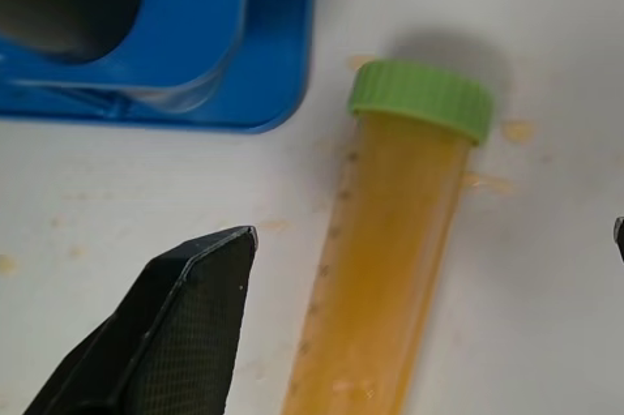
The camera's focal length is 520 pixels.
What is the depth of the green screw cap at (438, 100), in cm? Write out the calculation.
Real span ≈ 3.6 cm
Opposite edges: (353, 79), (493, 115)
Apparent span = √((493 − 353)² + (115 − 79)²) = 145 px
Depth = focal length × real span / apparent span = 520 × 3.6 / 145 = 12.9 cm
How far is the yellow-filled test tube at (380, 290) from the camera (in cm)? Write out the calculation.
Real span ≈ 3.2 cm
Opposite edges: (317, 276), (431, 301)
Apparent span = √((431 − 317)² + (301 − 276)²) = 117 px
Depth = focal length × real span / apparent span = 520 × 3.2 / 117 = 14.2 cm
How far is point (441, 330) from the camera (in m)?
0.145
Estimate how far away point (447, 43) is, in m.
0.152
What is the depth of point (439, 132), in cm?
12.7
